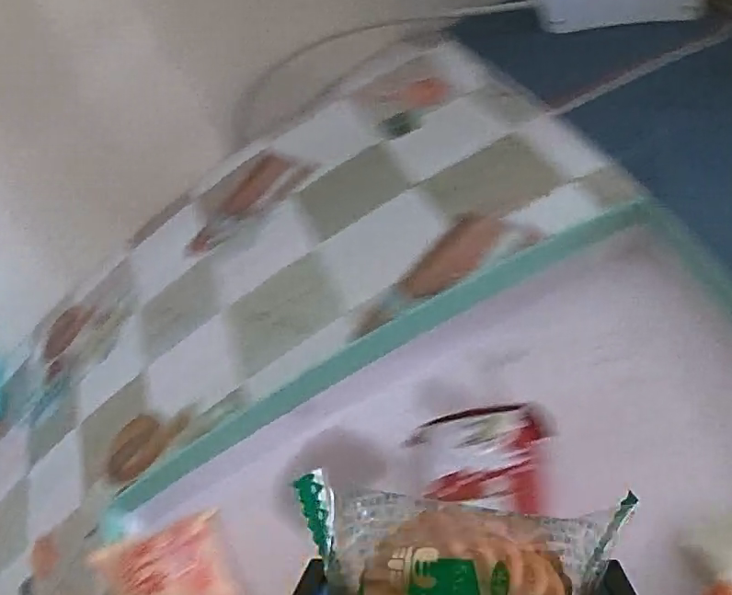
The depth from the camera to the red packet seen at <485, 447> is 0.186m.
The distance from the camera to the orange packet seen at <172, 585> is 0.201m.
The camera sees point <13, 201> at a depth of 0.397m.
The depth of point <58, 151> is 0.392m.
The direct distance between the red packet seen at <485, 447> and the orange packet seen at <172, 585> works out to 0.139m.
